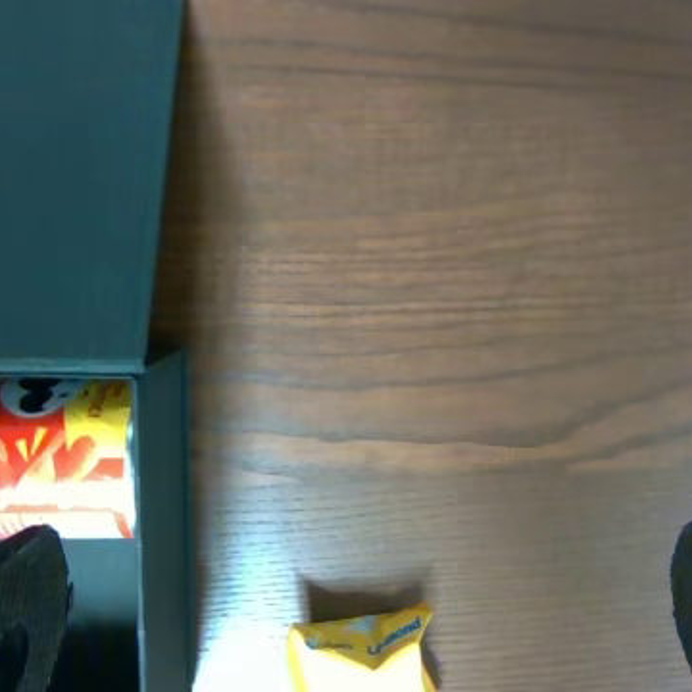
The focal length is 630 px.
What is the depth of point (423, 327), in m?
0.309
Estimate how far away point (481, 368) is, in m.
0.314
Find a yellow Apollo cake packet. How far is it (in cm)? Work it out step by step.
Location: (354, 654)
Edges: (287, 654), (419, 648)
Apparent span = √((419 − 287)² + (654 − 648)²) = 132 px
Actual span ≈ 6.4 cm
Depth = focal length × actual span ÷ apparent span = 630 × 6.4 ÷ 132 = 30.5 cm
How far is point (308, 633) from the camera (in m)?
0.301
